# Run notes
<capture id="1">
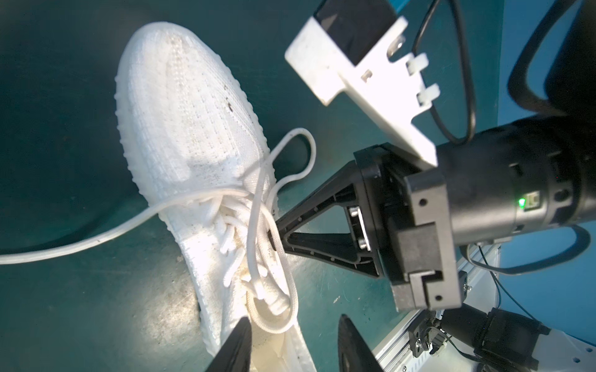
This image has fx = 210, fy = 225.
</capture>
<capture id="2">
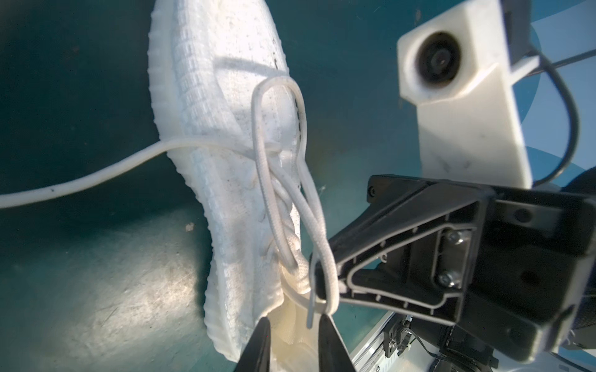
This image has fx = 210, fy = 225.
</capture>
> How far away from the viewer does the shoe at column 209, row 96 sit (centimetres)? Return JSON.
{"estimate_cm": 10.0}
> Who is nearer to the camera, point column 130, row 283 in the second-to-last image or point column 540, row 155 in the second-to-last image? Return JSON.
{"estimate": "point column 540, row 155 in the second-to-last image"}
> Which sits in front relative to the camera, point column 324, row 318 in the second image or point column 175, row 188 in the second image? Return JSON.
{"estimate": "point column 324, row 318 in the second image"}
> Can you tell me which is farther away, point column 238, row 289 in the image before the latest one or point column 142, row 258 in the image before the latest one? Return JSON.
{"estimate": "point column 142, row 258 in the image before the latest one"}
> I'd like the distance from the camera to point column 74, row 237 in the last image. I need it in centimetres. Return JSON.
{"estimate_cm": 10.7}
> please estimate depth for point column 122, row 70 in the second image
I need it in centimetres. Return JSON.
{"estimate_cm": 10.8}
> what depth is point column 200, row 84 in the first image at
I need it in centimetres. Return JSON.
{"estimate_cm": 12.9}
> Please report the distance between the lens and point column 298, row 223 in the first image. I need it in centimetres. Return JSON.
{"estimate_cm": 14.6}
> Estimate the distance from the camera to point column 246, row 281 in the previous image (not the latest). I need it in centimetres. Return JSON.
{"estimate_cm": 13.1}
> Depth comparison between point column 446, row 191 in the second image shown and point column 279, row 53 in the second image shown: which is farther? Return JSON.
{"estimate": "point column 279, row 53 in the second image shown"}
